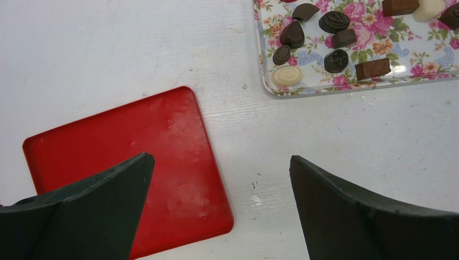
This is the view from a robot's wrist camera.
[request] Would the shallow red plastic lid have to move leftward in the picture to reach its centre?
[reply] no
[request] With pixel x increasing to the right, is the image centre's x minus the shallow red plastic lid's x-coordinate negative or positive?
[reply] positive
